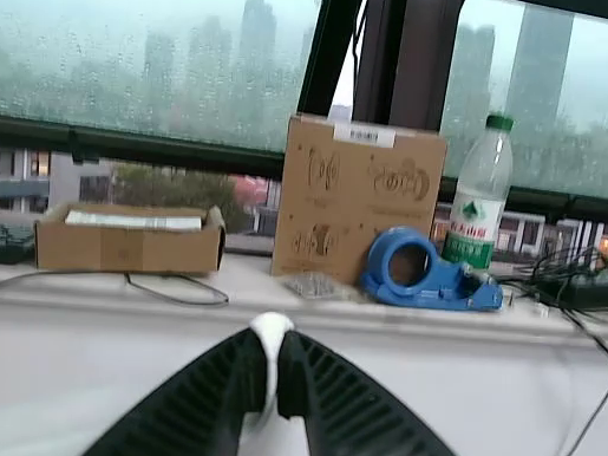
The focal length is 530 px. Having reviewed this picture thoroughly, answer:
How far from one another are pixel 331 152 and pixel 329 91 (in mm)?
215

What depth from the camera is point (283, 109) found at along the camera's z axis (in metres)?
0.807

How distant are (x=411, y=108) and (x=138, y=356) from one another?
405 mm

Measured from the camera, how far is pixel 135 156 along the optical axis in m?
0.744

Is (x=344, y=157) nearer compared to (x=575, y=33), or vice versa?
(x=344, y=157)

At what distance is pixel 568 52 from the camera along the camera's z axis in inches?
33.25

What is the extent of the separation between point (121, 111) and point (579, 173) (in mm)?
735

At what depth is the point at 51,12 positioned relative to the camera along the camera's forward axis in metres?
0.738

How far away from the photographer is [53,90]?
0.766m

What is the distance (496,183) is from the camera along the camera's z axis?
0.617m

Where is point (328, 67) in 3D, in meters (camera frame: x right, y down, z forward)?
(0.034, -0.216, 0.731)

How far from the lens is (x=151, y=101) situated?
2.566 ft

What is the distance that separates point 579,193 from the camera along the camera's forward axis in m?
0.901

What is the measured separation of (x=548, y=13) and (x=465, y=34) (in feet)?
0.453

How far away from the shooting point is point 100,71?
30.12 inches

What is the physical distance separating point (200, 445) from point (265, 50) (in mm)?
749

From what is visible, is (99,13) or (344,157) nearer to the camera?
(344,157)

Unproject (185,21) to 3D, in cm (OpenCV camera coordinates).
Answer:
(-16.2, -28.4, 75.7)

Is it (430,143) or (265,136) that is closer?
(430,143)

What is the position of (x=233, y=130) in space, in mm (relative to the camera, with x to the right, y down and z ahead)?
(-105, -145, 805)

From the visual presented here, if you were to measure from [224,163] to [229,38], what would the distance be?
7.02 inches
